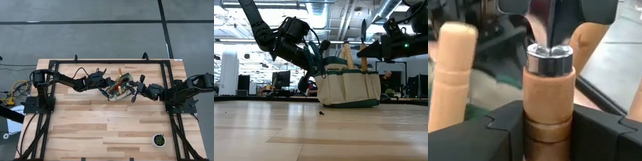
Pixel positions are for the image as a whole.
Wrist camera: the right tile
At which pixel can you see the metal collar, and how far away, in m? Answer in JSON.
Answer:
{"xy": [549, 58], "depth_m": 0.083}

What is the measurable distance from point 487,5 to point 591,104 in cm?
32.5

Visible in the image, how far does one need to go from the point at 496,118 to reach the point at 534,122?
18 mm

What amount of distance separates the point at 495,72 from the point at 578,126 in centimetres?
12.9

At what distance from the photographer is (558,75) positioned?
8.5 centimetres

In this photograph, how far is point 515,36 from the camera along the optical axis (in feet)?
0.682

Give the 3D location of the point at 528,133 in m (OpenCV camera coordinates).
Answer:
(-0.002, 0.019, 0.091)

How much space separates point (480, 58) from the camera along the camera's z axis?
206 millimetres

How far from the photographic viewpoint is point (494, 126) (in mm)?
66

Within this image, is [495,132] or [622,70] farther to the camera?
[622,70]

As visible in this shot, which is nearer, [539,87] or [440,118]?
[539,87]

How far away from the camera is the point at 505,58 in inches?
8.28

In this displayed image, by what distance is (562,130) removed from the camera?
0.090 metres

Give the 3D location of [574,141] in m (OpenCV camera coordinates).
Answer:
(0.014, 0.021, 0.092)

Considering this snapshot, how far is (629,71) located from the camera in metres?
3.153

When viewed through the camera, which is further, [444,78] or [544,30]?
[444,78]

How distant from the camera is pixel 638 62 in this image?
3.507 metres

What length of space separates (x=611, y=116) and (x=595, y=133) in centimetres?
1.0
